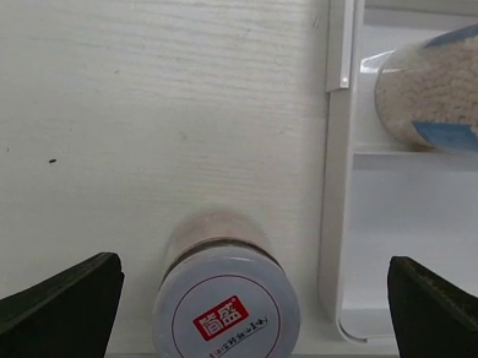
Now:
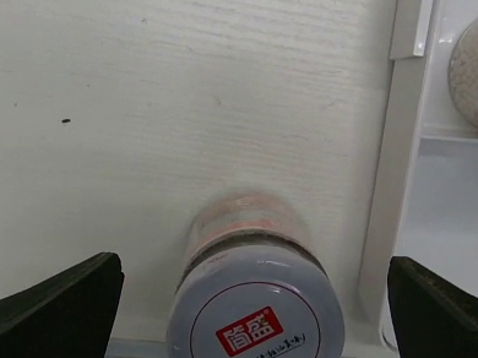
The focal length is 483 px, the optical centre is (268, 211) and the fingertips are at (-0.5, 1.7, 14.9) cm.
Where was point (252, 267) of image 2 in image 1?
[219, 262]
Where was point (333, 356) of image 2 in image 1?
[293, 336]
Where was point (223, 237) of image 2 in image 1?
[195, 244]
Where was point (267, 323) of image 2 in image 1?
[235, 309]
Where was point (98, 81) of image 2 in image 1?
[80, 125]
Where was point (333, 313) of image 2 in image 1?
[289, 298]
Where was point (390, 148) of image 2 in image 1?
[332, 166]
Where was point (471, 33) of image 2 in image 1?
[388, 67]
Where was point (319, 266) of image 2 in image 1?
[275, 262]
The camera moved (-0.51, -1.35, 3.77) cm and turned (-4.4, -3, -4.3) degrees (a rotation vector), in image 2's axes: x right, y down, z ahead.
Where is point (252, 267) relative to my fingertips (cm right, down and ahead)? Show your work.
Match in image 1: (219, 262)
Lens distortion: small
With the camera's turn undone = (219, 262) rotated by (4.4, 3, 4.3) degrees = (242, 222)
Shift in y = 222 - 267 = -45 px
Pixels from centre = 222 - 211 = 11 px
Depth = (focal length * move down - pixels from centre * move ahead) / shift = (483 * (-1.35) - 11 * 3.77) / (-45) = (-652.05 - 41.47) / (-45) = -693.52 / (-45) = 15.4 cm
Right of the camera = (x - centre x) * depth / focal length = (252 - 268) * 15.4 / 483 = -0.5 cm
Down from the camera = (y - centre y) * depth / focal length = (267 - 211) * 15.4 / 483 = 1.8 cm
Offset = (right, down, depth) - fingertips = (-0.5, 1.8, 15.4) - (-0.5, 1.7, 14.9) = (0.0, 0.1, 0.5) cm
Is that point where the fingertips would close? yes
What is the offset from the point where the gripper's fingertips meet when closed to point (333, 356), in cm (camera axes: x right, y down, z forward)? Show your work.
Match in image 1: (293, 336)
Lens distortion: small
With the camera's turn undone = (293, 336) rotated by (4.4, 3, 4.3) degrees = (310, 300)
Shift in y = 300 - 356 = -56 px
Pixels from centre = 300 - 211 = 89 px
Depth = (focal length * move down - pixels from centre * move ahead) / shift = (483 * (-1.35) - 89 * 3.77) / (-56) = (-652.05 - 335.53) / (-56) = -987.58 / (-56) = 17.6 cm
Right of the camera = (x - centre x) * depth / focal length = (333 - 268) * 17.6 / 483 = 2.4 cm
Down from the camera = (y - centre y) * depth / focal length = (356 - 211) * 17.6 / 483 = 5.3 cm
Offset = (right, down, depth) - fingertips = (2.4, 5.3, 17.6) - (-0.5, 1.7, 14.9) = (2.9, 3.6, 2.7) cm
Is that point where the fingertips would close? no
